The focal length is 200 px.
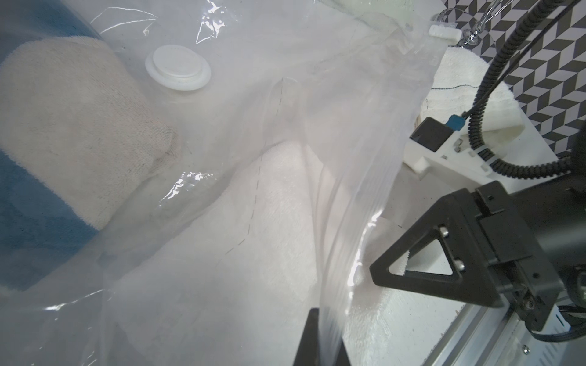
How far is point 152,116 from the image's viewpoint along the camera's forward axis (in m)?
0.167

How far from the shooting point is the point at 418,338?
217 mm

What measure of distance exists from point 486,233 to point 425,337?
0.511 ft

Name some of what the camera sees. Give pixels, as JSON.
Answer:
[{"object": "vacuum bag", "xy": [285, 48]}]

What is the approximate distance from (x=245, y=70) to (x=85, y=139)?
0.180 meters

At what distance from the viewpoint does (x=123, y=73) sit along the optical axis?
0.531 ft

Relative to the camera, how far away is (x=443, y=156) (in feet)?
0.569

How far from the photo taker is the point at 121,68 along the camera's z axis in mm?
163

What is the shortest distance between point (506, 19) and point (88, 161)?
73.6 cm

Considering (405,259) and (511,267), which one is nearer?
(511,267)

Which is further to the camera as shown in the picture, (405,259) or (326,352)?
(405,259)

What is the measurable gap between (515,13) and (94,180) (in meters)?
0.746

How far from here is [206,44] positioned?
9.91 inches

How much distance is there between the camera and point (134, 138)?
15.7 centimetres

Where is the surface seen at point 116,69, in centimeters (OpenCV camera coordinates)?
(-14.6, -8.9, 16.0)

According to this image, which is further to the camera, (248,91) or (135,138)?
(248,91)

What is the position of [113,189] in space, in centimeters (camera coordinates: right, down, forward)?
(-13.8, -0.1, 14.8)

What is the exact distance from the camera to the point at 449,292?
0.132 meters
